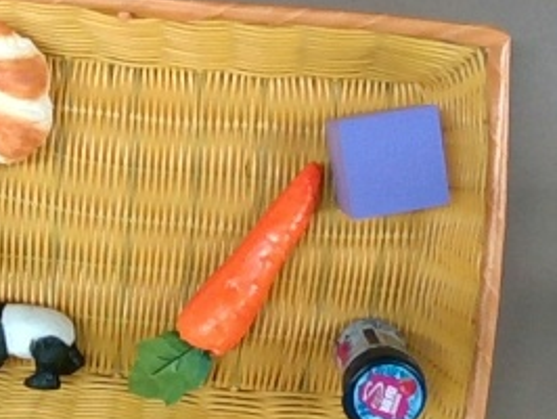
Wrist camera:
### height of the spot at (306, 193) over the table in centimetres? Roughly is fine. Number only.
3

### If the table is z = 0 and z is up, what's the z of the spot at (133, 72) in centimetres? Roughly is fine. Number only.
0

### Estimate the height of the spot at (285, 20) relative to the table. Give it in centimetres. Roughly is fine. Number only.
7

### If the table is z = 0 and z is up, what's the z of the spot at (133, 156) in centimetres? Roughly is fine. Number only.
0

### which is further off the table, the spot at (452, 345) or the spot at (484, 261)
spot at (484, 261)

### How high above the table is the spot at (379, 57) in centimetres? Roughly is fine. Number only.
4

